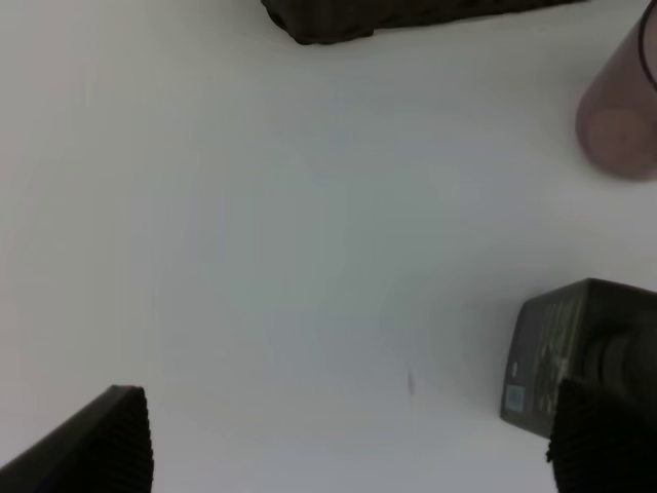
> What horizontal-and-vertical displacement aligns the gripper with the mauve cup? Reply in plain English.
To line the gripper up with the mauve cup, it should move 4.9 inches right and 0.8 inches up.
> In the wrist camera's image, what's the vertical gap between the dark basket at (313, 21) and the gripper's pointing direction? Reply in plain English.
The gripper's vertical error to the dark basket, expressed in its own frame, is 2.3 inches up.
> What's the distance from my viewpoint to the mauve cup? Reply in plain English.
The camera sees the mauve cup at a depth of 11.2 inches.
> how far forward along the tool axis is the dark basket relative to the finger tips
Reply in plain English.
The dark basket lies ahead of the gripper tips, along the gripper axis, by 9.6 inches.
